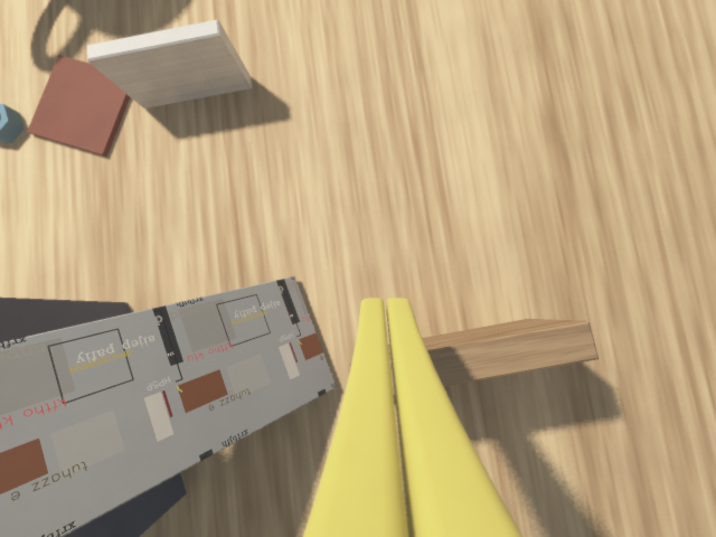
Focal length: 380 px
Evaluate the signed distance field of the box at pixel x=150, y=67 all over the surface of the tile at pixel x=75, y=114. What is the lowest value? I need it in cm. Around 0.8 cm
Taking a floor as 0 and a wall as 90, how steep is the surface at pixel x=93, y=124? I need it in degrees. Around 0°
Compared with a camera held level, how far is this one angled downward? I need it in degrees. Around 82°
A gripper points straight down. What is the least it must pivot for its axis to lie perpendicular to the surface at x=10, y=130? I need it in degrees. Around 90°
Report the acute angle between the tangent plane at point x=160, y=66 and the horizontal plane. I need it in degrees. Around 90°
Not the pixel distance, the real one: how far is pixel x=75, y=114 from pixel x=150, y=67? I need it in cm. Around 6.9 cm
